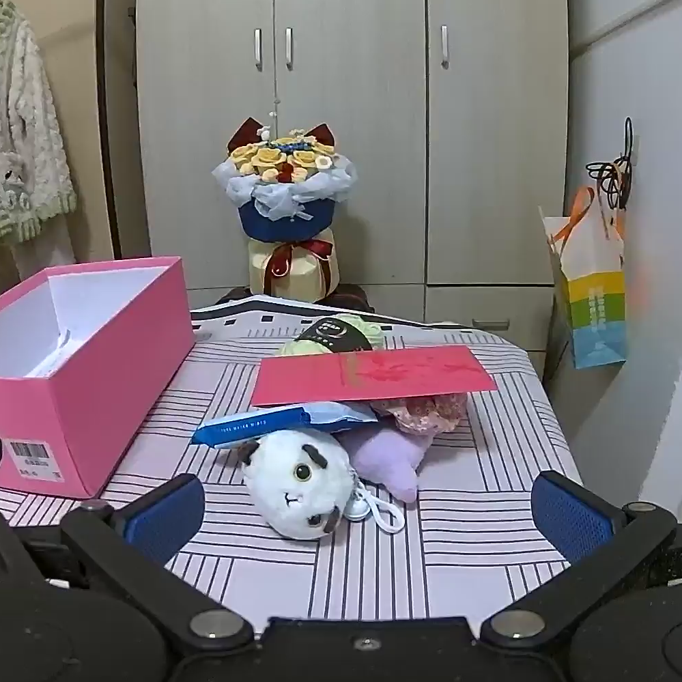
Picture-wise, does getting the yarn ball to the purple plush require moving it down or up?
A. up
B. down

B.

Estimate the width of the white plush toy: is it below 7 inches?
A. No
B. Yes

B.

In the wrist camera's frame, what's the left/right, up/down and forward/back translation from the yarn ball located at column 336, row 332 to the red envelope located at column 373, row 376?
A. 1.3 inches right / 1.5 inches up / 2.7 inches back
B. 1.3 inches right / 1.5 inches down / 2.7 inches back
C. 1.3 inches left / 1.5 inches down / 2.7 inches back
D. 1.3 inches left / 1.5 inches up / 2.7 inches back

B.

